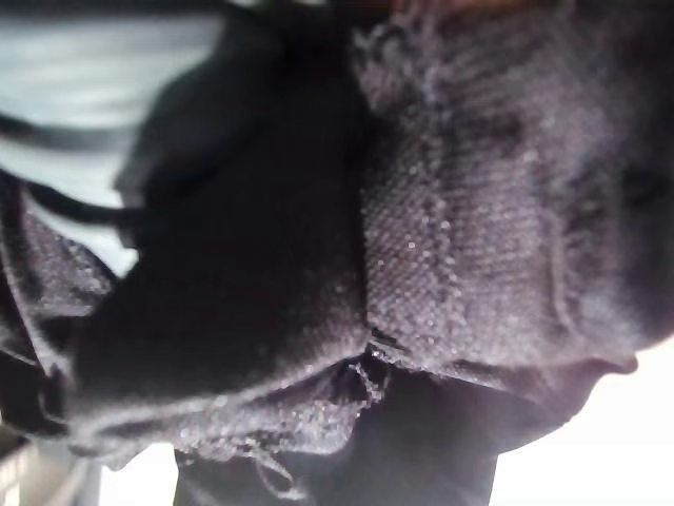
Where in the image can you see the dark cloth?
(421, 265)

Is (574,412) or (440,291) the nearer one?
(440,291)

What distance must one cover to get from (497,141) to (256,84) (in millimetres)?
39

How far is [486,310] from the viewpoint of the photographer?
0.057 metres

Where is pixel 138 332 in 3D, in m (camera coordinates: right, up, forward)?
(-0.029, -0.010, 0.054)

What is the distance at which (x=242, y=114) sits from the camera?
57 mm

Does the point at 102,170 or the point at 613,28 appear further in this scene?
the point at 102,170

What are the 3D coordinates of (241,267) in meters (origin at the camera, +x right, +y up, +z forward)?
(-0.013, 0.000, 0.055)

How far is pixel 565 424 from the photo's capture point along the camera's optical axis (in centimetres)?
8.7

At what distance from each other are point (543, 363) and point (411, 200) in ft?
0.127

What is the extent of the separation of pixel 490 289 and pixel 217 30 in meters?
0.058

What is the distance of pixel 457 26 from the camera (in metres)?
0.046

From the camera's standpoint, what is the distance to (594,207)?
0.158 ft

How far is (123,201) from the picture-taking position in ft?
0.215

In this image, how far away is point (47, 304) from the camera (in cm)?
8.5

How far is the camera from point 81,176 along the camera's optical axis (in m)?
0.062

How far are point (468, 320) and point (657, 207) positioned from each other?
0.099ft
